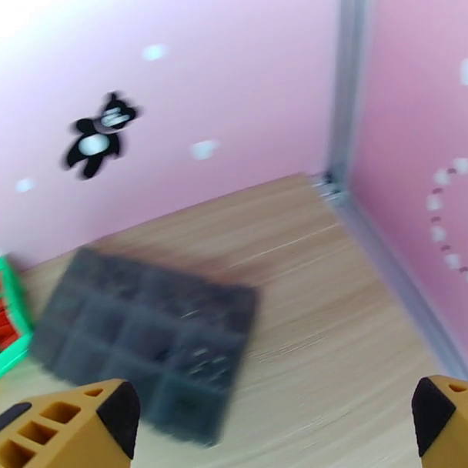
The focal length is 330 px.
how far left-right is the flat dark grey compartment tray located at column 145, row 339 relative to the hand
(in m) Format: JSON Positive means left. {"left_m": 0.15}
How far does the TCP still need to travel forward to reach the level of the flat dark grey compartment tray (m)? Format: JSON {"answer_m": 0.20}
